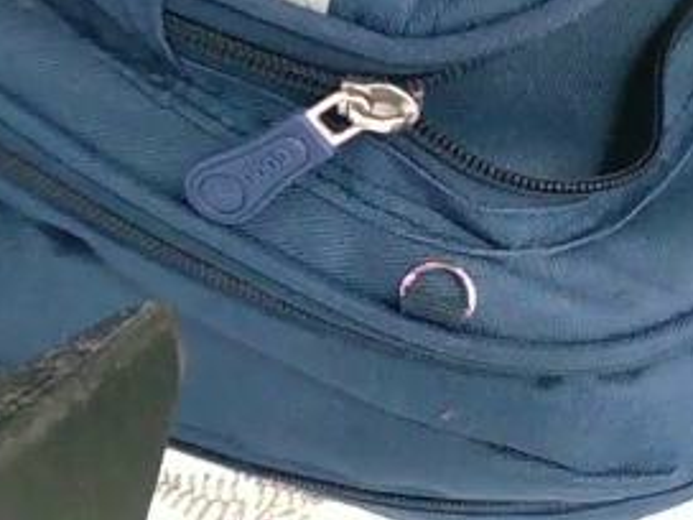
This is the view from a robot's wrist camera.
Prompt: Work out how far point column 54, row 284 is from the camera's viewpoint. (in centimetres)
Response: 22

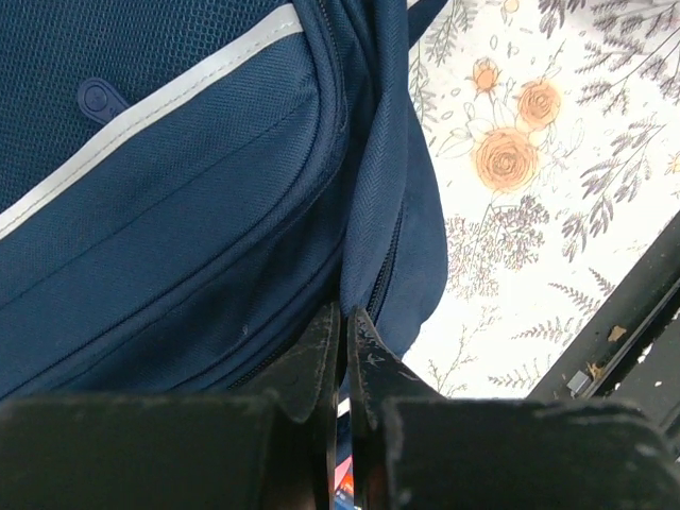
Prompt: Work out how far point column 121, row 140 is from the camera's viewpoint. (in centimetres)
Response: 13

